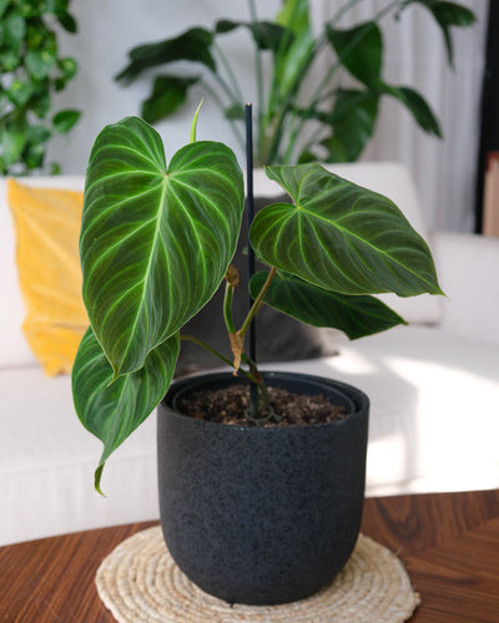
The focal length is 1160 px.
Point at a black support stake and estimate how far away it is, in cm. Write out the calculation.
Position in the image: (250, 251)
Opposite edges: (250, 104), (252, 413)
Apparent span = sqrt((252 - 250)^2 + (413 - 104)^2) = 309 px
Real span: about 26.4 cm
Depth = focal length * real span / apparent span = 1160 * 26.4 / 309 = 99.1 cm
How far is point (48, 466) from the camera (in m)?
1.42
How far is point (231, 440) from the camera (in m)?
0.92
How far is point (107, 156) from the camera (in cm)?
86.5
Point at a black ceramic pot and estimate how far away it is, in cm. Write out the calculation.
Position in the image: (262, 495)
Opposite edges: (175, 557), (367, 420)
Apparent span = sqrt((367 - 175)^2 + (557 - 420)^2) = 236 px
Real span: about 19.1 cm
Depth = focal length * real span / apparent span = 1160 * 19.1 / 236 = 93.9 cm
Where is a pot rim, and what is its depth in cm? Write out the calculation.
Position in the image: (227, 375)
Opposite edges: (165, 398), (369, 403)
Apparent span = sqrt((369 - 165)^2 + (403 - 398)^2) = 204 px
Real span: about 17.9 cm
Depth = focal length * real span / apparent span = 1160 * 17.9 / 204 = 101.8 cm
